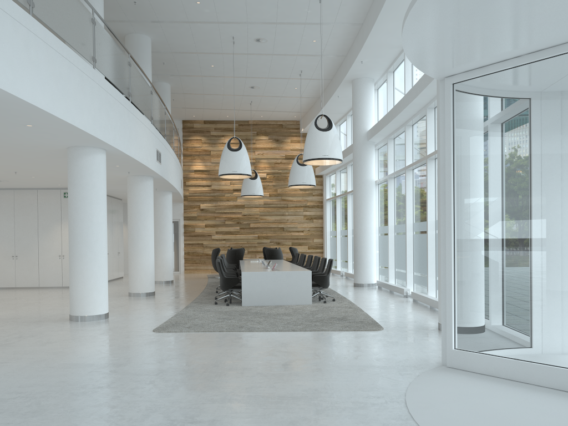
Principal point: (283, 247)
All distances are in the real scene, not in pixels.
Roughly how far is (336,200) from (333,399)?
636 inches

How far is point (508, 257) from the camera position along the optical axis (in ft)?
15.9

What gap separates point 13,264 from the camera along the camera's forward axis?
1513 centimetres

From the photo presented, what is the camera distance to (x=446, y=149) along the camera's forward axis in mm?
5281

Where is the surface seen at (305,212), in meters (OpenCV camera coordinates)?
(0.95, -1.52, 21.83)

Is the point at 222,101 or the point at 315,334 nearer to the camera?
the point at 315,334

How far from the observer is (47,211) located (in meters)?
15.1

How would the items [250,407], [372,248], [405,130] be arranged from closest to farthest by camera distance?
[250,407] < [405,130] < [372,248]

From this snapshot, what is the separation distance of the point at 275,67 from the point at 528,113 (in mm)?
11535

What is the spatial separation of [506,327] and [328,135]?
6.50m

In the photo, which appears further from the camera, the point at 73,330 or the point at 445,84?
the point at 73,330

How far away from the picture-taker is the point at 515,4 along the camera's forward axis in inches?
144

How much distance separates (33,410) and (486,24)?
4888 millimetres

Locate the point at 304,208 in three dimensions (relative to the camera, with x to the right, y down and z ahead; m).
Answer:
(0.90, -1.70, 21.82)

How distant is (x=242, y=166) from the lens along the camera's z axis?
1260 cm

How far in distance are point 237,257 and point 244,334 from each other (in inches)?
398

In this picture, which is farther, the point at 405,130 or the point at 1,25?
the point at 405,130

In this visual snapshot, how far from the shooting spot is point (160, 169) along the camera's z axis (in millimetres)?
12536

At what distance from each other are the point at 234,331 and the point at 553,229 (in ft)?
15.3

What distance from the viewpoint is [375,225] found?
48.1ft

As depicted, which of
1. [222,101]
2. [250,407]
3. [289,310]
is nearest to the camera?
[250,407]

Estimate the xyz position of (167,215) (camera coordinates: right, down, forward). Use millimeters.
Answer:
(-3879, -1054, 16421)

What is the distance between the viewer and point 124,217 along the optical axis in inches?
842
